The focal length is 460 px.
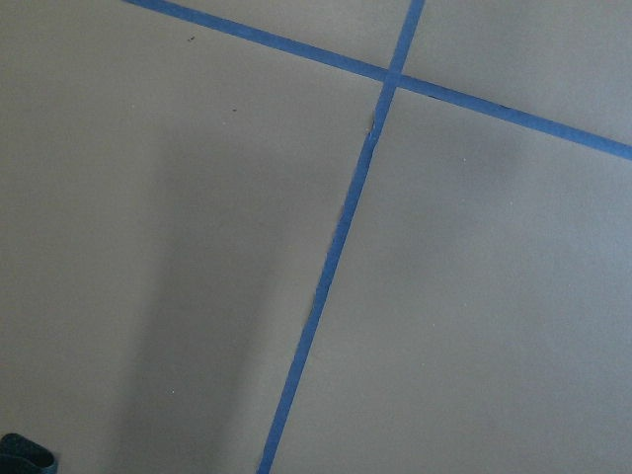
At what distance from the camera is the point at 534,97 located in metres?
0.354

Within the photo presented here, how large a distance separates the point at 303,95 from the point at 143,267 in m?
0.187

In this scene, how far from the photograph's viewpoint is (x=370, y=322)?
36.3cm

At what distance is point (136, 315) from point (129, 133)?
0.478ft

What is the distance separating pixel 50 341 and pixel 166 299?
0.332 feet

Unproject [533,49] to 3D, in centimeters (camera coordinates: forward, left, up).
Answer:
(35.3, -16.8, 14.4)

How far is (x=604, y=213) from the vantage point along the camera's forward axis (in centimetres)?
35.6

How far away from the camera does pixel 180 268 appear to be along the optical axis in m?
0.366

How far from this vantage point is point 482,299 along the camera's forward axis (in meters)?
0.361

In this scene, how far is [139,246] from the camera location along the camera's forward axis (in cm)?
36.6

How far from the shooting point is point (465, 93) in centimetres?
35.5

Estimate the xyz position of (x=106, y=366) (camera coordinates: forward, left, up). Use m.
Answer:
(0.370, 0.171, -0.107)

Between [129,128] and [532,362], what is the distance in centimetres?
37.0

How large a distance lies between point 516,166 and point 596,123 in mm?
69

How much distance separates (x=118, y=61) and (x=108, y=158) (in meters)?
0.077

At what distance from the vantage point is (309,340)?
14.38 inches

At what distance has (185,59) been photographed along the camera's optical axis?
36.0 cm

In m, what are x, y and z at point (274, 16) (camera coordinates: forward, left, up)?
(0.357, 0.034, 0.172)
